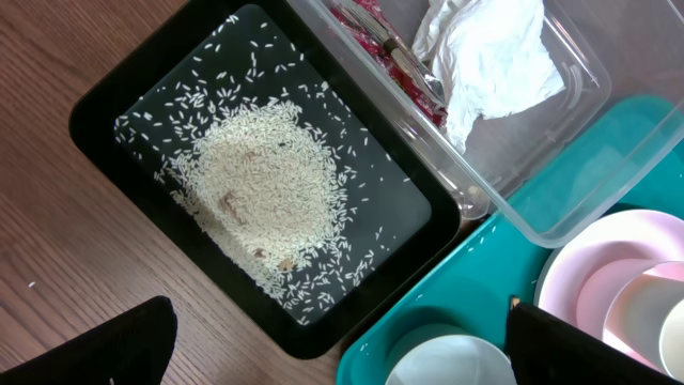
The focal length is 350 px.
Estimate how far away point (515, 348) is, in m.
0.09
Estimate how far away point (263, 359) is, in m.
0.33
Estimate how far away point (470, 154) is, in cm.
32.0
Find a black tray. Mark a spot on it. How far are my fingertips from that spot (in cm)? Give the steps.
Where the fingertips would meet: at (340, 316), depth ≈ 9.5 cm
Black tray: at (134, 80), depth ≈ 27.5 cm
Forward = object depth - fingertip depth = 27.5 - 9.5 = 18.0 cm
Right of the fingertips ≈ -16.7 cm
Down from the fingertips ≈ -12.4 cm
Distance = sqrt(forward^2 + right^2 + down^2) = sqrt(18.0^2 + (-16.7)^2 + (-12.4)^2) = 27.5 cm
